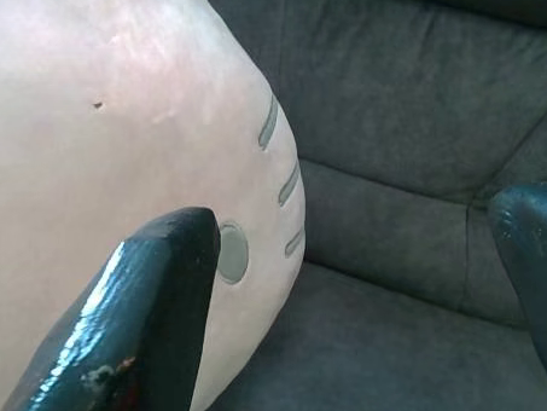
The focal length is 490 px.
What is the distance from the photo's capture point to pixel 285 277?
362 mm

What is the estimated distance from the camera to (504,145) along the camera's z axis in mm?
512

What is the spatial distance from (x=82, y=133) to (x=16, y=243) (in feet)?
0.16

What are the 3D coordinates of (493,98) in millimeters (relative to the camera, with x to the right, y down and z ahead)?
(228, -111, 506)

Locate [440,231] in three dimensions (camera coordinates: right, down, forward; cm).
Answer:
(18.6, 2.9, 54.4)

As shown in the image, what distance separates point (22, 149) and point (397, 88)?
42.1 centimetres

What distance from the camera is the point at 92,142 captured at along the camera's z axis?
0.20 m

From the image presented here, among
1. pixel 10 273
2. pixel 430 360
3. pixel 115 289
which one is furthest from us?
pixel 430 360

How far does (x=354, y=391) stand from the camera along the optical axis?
1.452ft

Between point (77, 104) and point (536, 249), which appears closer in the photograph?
point (536, 249)

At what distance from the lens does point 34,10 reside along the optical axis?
0.20 metres

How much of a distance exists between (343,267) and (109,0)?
418 millimetres

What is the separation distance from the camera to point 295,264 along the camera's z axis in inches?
14.71

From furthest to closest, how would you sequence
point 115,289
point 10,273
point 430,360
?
point 430,360 → point 10,273 → point 115,289

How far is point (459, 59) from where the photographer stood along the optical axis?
1.668ft

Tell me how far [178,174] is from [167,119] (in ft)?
0.10

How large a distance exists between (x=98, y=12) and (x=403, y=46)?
371mm

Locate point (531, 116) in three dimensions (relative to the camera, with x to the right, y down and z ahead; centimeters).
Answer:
(26.8, -9.2, 50.4)

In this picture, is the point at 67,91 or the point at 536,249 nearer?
the point at 536,249

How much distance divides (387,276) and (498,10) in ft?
1.00

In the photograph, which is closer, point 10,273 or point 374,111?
point 10,273

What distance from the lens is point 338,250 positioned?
0.57 metres

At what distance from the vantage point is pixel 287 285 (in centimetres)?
36.9
